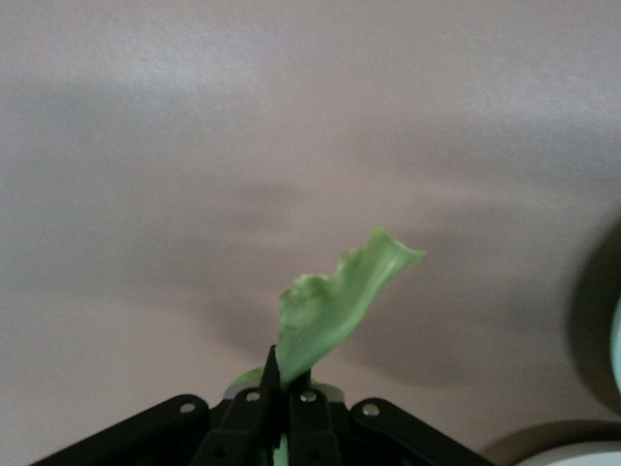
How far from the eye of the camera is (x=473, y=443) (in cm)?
28.0

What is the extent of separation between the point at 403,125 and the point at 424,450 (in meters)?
0.173

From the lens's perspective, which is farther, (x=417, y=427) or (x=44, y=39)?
(x=44, y=39)

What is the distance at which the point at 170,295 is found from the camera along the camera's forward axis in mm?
269

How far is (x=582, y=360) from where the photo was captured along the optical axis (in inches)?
9.84

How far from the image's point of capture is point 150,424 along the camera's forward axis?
0.103 m

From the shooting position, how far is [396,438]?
0.096 meters

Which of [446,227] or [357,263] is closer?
[357,263]

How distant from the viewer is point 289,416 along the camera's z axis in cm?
10.8

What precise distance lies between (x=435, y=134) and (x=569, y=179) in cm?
8.2

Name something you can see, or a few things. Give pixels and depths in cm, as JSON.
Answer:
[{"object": "wrinkled green lettuce", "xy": [335, 301], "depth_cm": 12.9}]

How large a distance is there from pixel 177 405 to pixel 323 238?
0.149m

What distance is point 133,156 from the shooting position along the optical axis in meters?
0.239

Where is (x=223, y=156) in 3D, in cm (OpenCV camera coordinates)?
(-5.6, -5.0, 23.4)

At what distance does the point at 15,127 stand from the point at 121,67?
0.086 meters

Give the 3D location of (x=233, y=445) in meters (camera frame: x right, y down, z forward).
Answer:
(-0.019, 0.049, 0.089)

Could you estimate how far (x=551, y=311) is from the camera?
242 mm

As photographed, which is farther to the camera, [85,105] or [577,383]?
[577,383]
